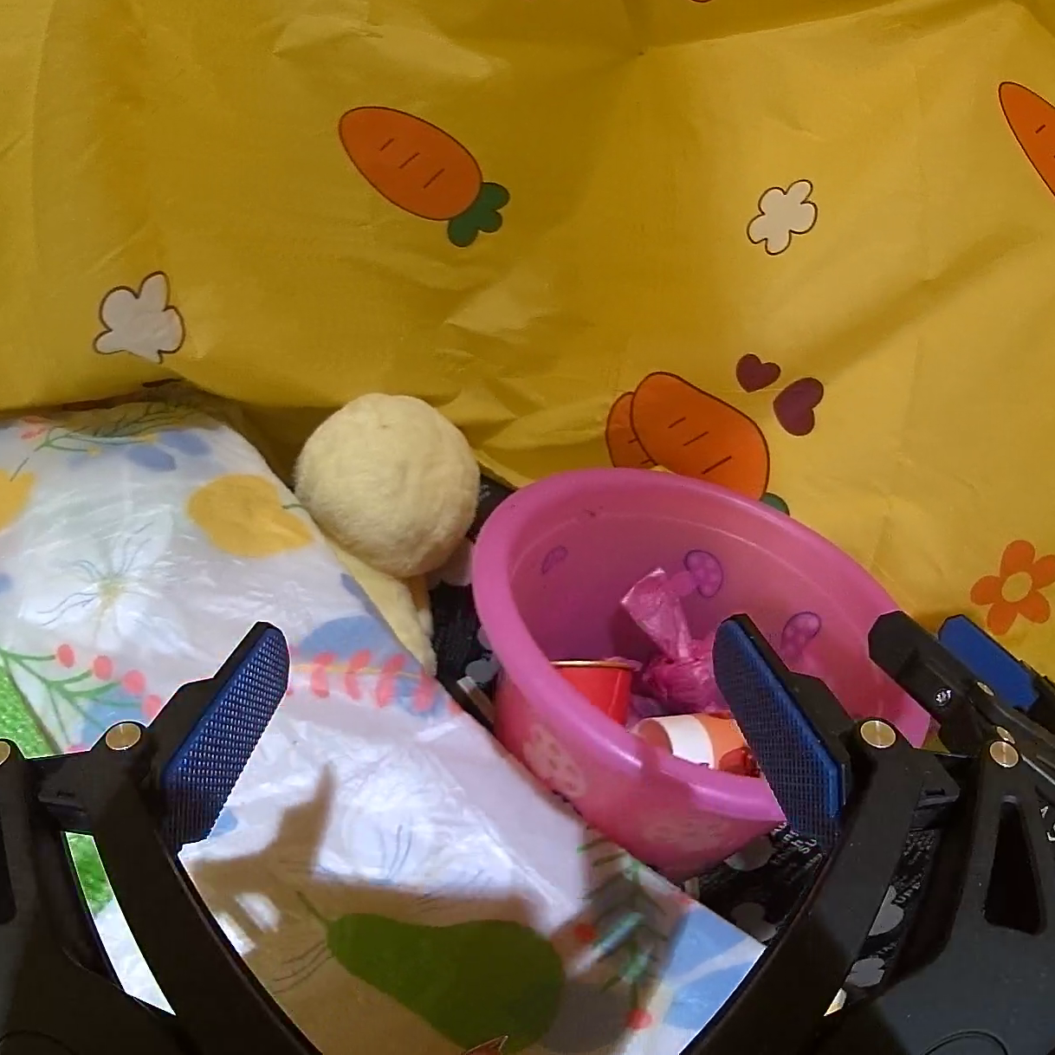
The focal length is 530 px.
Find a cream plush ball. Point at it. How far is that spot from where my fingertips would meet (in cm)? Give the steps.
Where the fingertips would meet: pixel (499, 619), depth ~ 13.1 cm
Cream plush ball: pixel (385, 474), depth ~ 35.1 cm
Forward = object depth - fingertip depth = 35.1 - 13.1 = 22.0 cm
Right of the fingertips ~ -7.8 cm
Down from the fingertips ~ -4.0 cm
Total distance = sqrt(forward**2 + right**2 + down**2) = sqrt(22.0**2 + (-7.8)**2 + (-4.0)**2) = 23.7 cm
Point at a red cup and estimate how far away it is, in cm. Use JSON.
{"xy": [605, 681], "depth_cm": 25.0}
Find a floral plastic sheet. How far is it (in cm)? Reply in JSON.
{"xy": [139, 556], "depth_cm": 23.1}
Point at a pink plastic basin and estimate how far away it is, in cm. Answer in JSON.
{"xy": [558, 556], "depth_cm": 30.8}
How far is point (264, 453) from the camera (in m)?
0.42
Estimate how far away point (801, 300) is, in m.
0.33
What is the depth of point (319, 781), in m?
0.18
